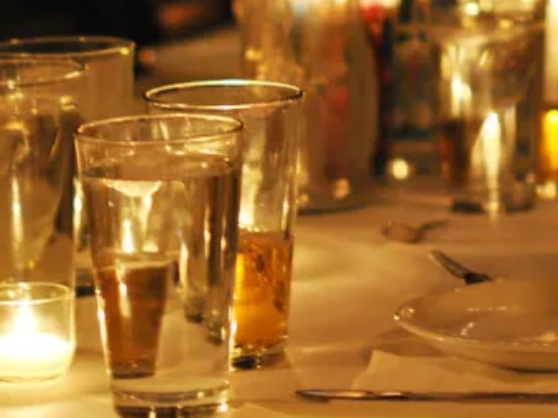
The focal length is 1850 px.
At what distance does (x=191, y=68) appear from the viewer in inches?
92.6

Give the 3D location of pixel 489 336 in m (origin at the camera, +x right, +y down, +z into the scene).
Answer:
(0.14, 0.08, 1.23)

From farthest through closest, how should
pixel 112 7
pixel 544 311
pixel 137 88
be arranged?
pixel 112 7 → pixel 137 88 → pixel 544 311

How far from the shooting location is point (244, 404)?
112 centimetres

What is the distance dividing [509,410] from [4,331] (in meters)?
0.33

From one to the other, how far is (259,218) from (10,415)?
0.23m

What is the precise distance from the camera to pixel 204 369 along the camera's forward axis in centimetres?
109

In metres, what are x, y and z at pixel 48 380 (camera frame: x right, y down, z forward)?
(-0.15, 0.11, 1.19)

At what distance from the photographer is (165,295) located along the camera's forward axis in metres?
1.07

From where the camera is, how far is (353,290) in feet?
4.61

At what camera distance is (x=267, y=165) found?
4.14 ft

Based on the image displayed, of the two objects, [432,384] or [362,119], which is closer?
[432,384]

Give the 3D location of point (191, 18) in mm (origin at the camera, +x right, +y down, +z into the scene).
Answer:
(-162, -354, 3431)

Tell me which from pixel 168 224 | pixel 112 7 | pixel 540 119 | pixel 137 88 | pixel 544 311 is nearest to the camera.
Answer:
pixel 168 224

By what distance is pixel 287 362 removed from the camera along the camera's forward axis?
1.21 meters

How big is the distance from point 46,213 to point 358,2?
21.5 inches

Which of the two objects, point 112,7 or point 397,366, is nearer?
point 397,366

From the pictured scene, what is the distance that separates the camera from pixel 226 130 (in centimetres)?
112

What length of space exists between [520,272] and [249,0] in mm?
424

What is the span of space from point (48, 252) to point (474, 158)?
53 cm

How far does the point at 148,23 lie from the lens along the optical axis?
2.96 m

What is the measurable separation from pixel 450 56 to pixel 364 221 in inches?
6.5

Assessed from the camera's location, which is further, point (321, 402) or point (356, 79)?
point (356, 79)
